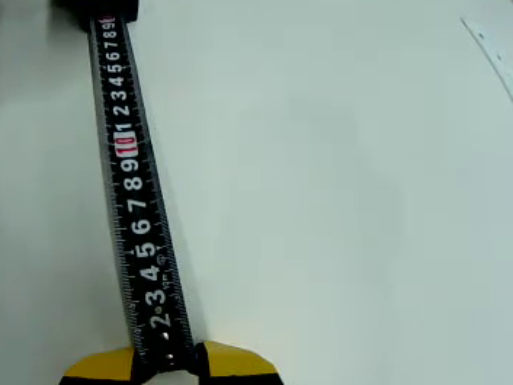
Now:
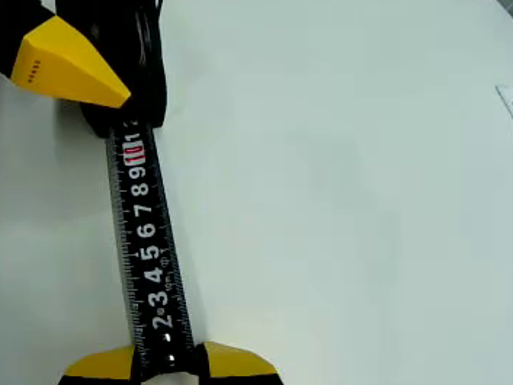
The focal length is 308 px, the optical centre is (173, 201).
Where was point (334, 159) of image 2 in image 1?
[285, 41]
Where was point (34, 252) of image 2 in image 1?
[25, 118]
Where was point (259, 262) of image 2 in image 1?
[218, 108]
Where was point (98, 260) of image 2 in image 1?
[79, 115]
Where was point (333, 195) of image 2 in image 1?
[285, 65]
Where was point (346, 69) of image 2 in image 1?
out of view
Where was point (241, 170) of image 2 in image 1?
[202, 46]
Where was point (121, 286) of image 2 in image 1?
[98, 132]
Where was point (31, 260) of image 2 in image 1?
[22, 125]
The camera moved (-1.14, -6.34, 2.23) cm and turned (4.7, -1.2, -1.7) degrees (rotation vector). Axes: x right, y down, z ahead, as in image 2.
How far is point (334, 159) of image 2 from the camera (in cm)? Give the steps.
Match in image 1: (285, 41)
Lens distortion: too large to triangulate
Depth ≈ 15.4 cm
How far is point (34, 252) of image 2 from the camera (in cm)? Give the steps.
Match in image 1: (25, 118)
Lens distortion: too large to triangulate
Depth ≈ 14.4 cm
